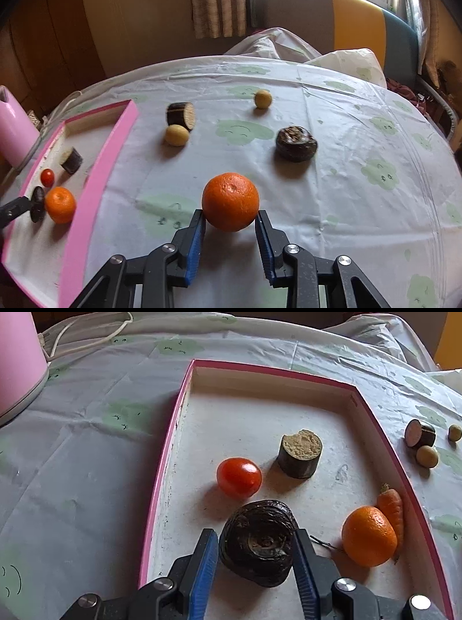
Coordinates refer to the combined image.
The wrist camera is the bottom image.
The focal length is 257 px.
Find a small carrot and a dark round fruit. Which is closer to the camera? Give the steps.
Small carrot: at (394, 506), depth ≈ 17.9 cm
Dark round fruit: at (258, 548), depth ≈ 13.4 cm
Comparison: 13.4 < 17.9
Closer to the camera: dark round fruit
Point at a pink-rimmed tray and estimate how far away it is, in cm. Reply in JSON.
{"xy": [172, 443], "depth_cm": 18.0}
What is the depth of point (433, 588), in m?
0.14
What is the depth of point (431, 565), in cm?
14.4
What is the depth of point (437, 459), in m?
0.24
